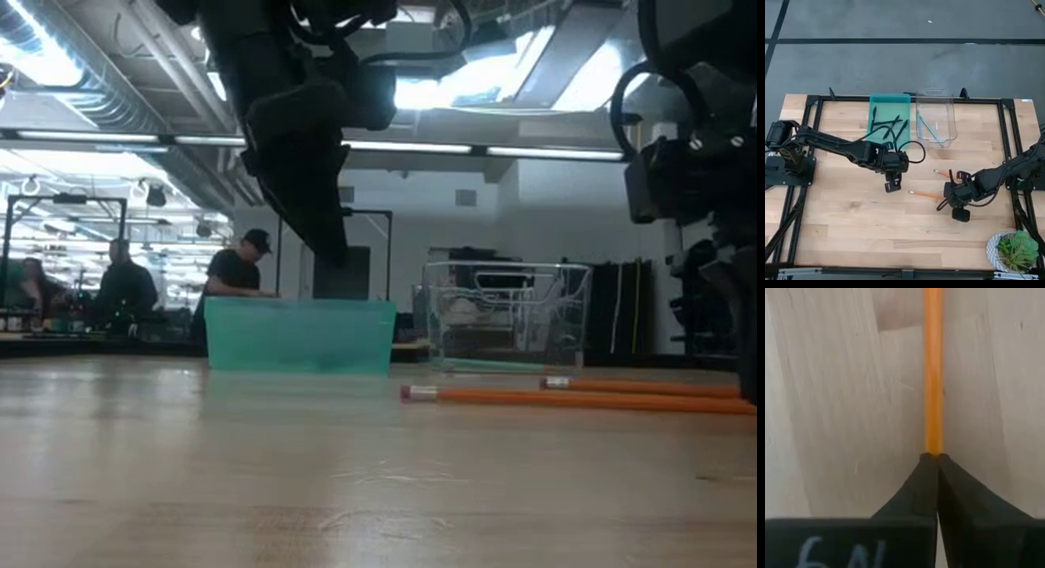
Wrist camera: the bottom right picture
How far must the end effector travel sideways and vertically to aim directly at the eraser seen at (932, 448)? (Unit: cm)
left: 0.2 cm; up: 0.9 cm
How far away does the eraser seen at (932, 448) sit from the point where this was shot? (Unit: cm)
10.9 cm
